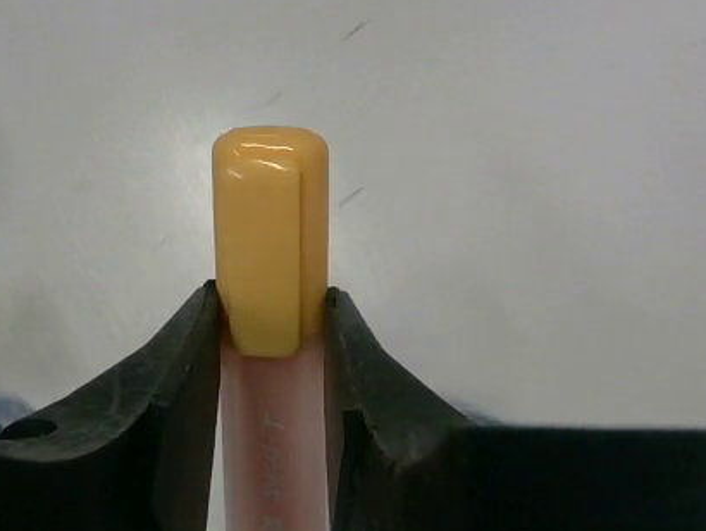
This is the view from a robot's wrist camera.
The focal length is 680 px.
(1) What's the distance from my viewpoint to point x=524, y=171? Answer in a sentence.
Solution: The distance between the lens and point x=524, y=171 is 312 mm.
(2) What's the distance from my viewpoint to point x=500, y=126? Answer in a sentence.
Solution: The distance between the lens and point x=500, y=126 is 313 mm.
(3) What's the distance from my viewpoint to point x=675, y=304? Answer in a sentence.
Solution: The distance between the lens and point x=675, y=304 is 311 mm.
(4) What's the distance from my viewpoint to point x=295, y=80? Answer in a sentence.
Solution: The distance between the lens and point x=295, y=80 is 311 mm.
(5) What's the distance from my viewpoint to point x=140, y=483? Answer in a sentence.
Solution: The distance between the lens and point x=140, y=483 is 72 mm.
